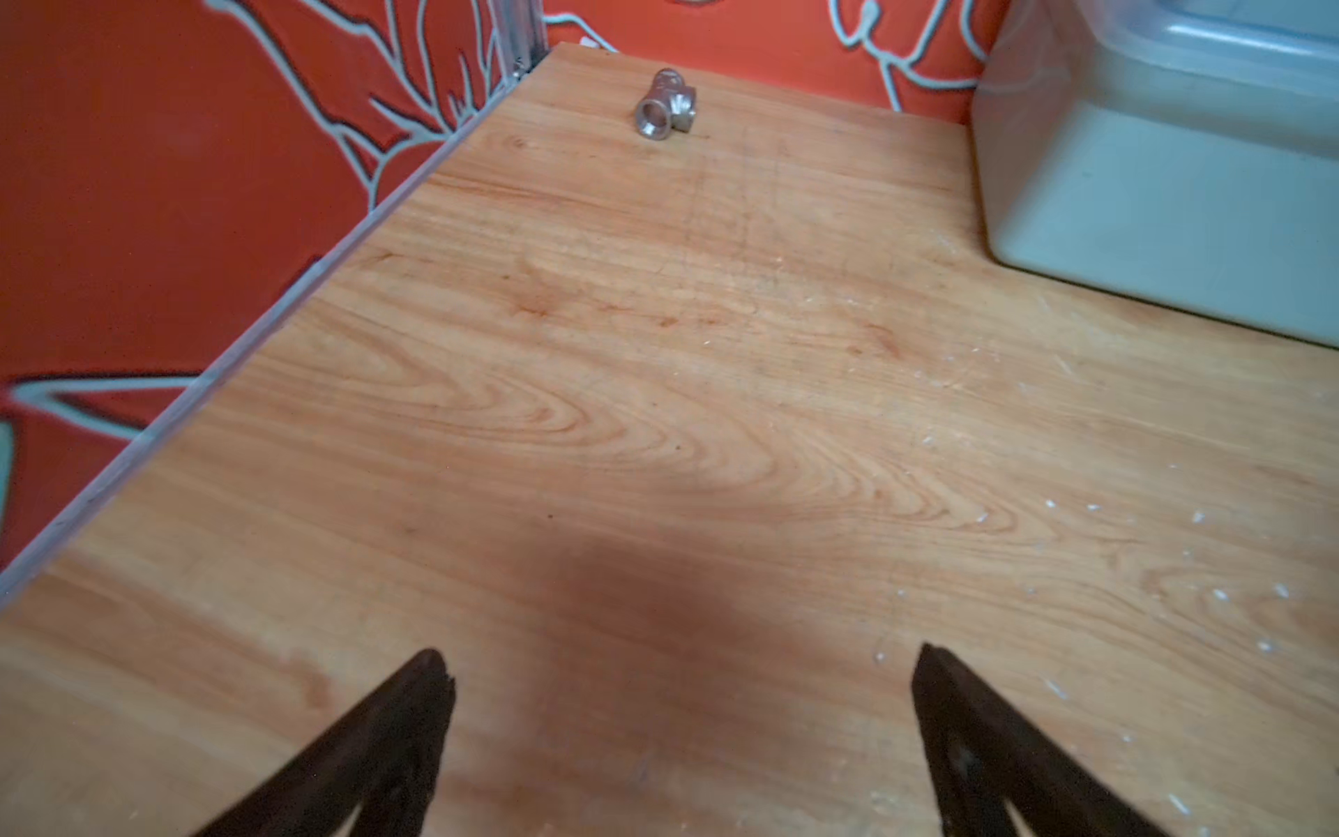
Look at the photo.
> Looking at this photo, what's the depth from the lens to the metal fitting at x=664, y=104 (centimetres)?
32.2
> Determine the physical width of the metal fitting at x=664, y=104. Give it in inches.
1.5
